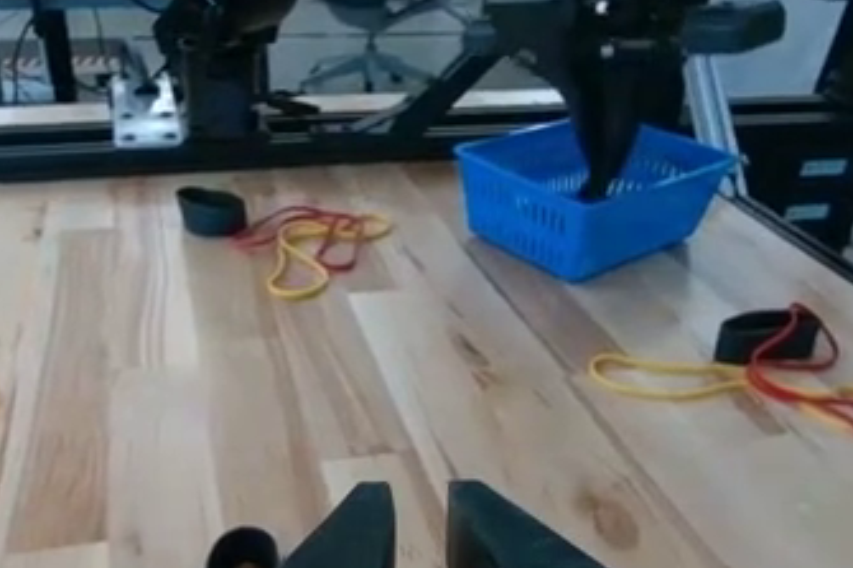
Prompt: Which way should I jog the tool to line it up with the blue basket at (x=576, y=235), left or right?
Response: right

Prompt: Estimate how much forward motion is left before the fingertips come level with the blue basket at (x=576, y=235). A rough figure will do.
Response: 15 inches

